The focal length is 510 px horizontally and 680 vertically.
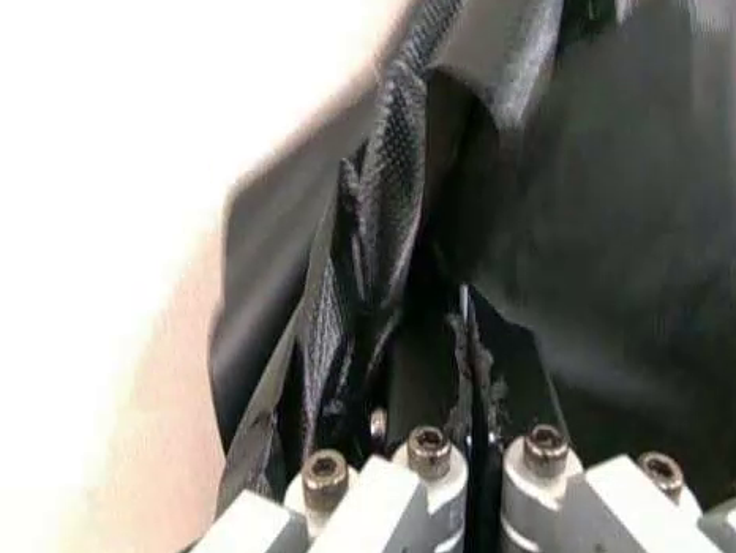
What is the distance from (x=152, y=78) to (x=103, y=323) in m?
0.08

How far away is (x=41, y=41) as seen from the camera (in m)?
0.17

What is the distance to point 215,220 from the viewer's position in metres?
0.21

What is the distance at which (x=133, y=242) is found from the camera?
0.21 meters

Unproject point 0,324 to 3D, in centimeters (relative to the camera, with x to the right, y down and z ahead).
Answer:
(-13.9, 1.4, 20.6)

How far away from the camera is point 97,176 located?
0.632 ft

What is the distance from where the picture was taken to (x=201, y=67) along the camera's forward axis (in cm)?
18.6

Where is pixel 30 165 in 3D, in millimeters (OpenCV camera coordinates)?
(-115, -28, 186)

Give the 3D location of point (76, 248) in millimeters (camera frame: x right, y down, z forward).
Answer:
(-108, -7, 201)

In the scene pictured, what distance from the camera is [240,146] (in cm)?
20.1

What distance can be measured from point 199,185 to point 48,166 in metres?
0.05

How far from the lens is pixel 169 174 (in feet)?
0.65

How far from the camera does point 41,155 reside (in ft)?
0.61

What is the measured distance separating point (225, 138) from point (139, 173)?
0.03m

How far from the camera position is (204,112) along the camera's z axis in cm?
19.3
